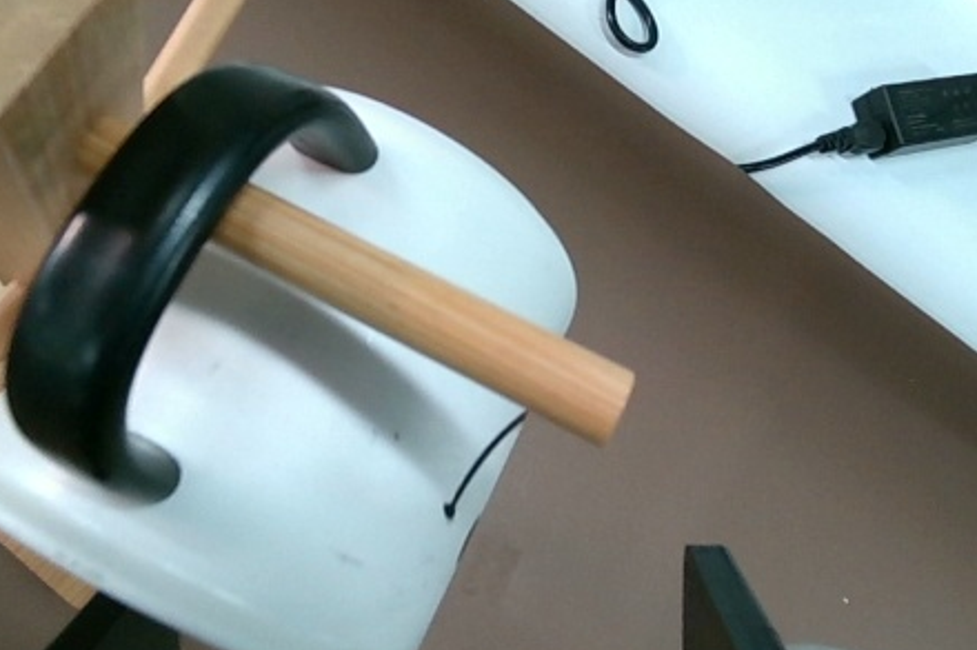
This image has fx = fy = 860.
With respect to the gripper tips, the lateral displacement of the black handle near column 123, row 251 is 30 mm to the left.
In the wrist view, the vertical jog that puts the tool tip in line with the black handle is 67 mm up.
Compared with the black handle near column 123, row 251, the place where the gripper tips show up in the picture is lower.
